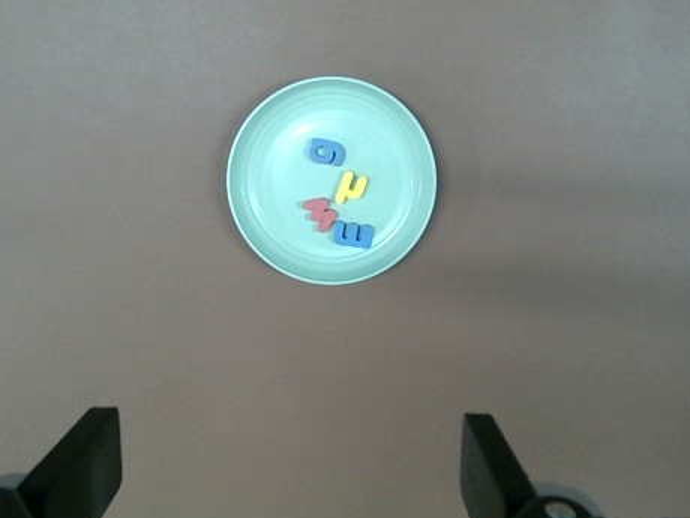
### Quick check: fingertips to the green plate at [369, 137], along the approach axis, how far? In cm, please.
Looks like 41.2 cm.

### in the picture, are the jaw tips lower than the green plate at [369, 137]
Yes.

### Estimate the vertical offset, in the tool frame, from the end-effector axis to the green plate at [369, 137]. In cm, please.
It's 10.9 cm up in the gripper's frame.

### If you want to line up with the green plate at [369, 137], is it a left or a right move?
That's right.

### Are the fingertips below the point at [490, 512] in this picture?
No.

